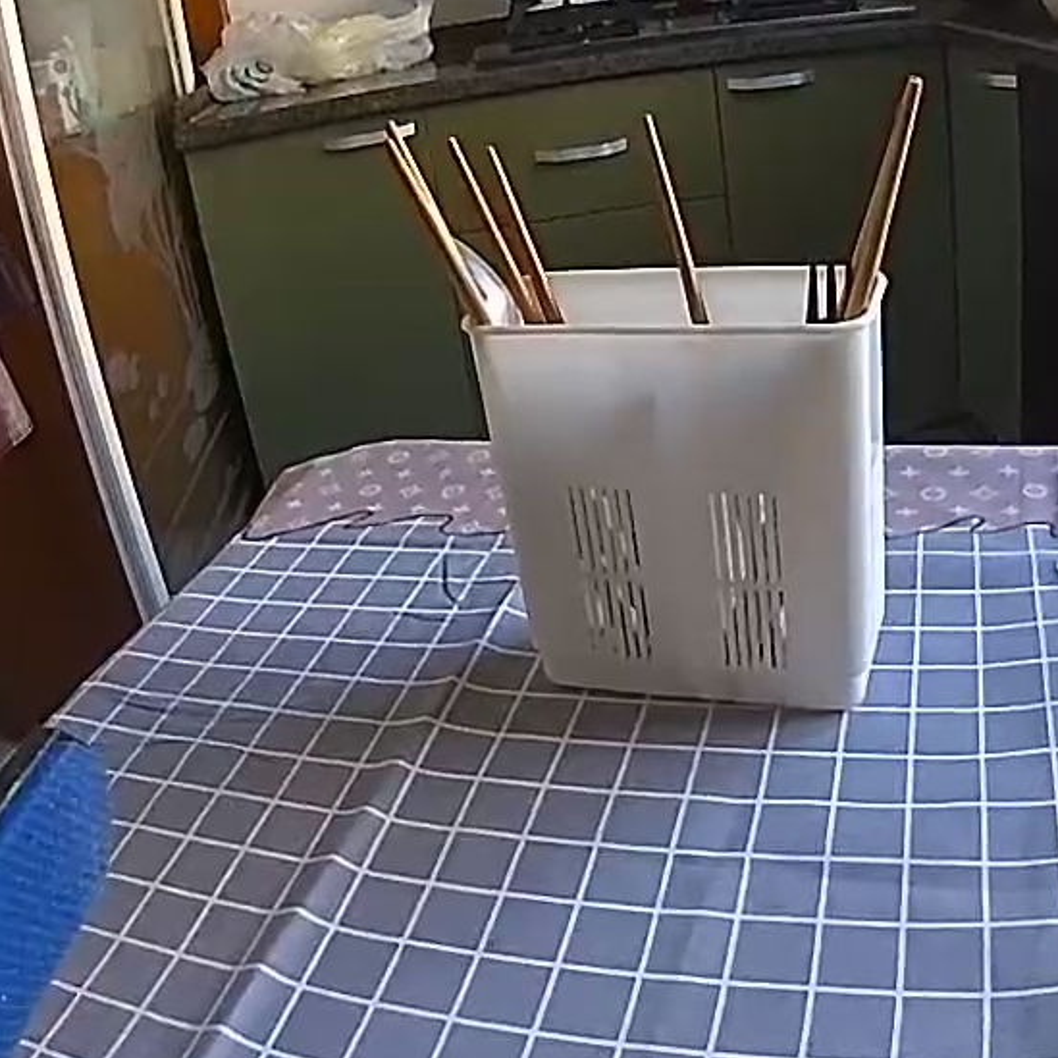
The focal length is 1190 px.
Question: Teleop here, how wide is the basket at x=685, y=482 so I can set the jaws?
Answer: 139mm

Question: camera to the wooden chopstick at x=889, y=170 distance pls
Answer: 402mm

